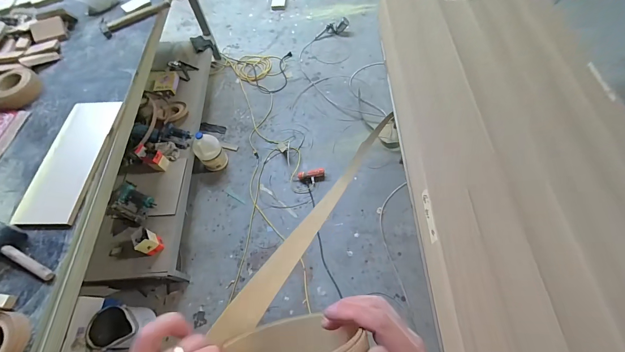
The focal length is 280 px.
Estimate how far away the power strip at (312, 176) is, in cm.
172.0
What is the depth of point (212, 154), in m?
1.627
